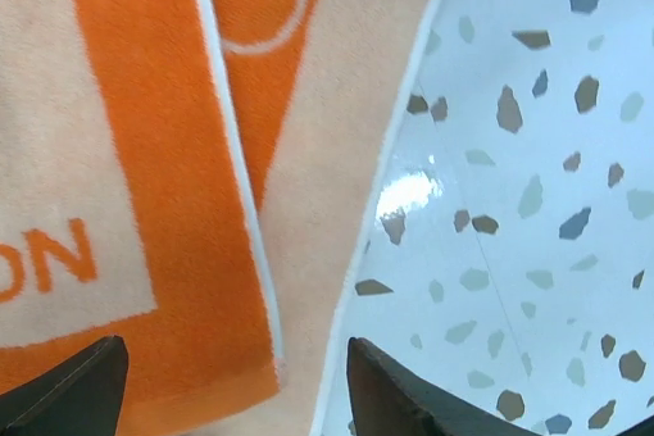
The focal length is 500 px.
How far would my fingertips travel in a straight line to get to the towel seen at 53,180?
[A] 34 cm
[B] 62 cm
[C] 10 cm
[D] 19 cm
C
